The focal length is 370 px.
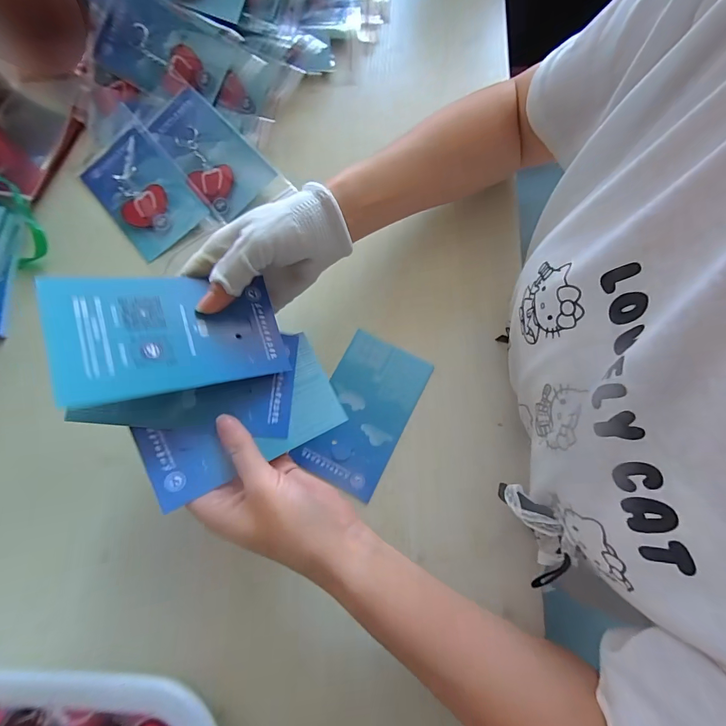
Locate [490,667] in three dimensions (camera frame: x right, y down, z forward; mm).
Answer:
(77, 183, 220)

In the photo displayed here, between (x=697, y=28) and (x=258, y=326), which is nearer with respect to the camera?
(x=697, y=28)

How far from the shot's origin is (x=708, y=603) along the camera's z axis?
0.166 metres

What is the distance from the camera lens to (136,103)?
1.296ft

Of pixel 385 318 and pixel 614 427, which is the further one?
pixel 385 318

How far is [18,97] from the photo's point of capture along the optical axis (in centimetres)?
42.8

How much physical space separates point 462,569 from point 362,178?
0.312 m

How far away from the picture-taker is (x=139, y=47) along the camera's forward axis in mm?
393

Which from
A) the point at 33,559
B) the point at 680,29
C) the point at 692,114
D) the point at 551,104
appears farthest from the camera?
the point at 33,559

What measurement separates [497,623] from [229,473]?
0.207 m

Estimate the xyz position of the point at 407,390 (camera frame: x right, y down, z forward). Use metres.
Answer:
(0.040, 0.025, 0.331)

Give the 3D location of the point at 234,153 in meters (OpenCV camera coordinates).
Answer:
(-0.133, -0.218, 0.381)

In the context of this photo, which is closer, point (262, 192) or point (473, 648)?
point (473, 648)

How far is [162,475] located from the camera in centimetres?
23.0

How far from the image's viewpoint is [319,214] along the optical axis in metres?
0.255

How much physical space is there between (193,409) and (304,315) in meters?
0.128

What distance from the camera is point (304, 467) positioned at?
31.5 centimetres

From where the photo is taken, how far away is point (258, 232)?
238 mm

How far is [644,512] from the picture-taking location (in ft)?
0.607

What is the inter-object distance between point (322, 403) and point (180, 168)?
29.7 cm

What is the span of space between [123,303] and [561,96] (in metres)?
0.335

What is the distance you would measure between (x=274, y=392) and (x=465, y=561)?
20.3 cm

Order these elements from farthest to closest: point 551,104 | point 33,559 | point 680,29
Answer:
point 33,559 → point 551,104 → point 680,29
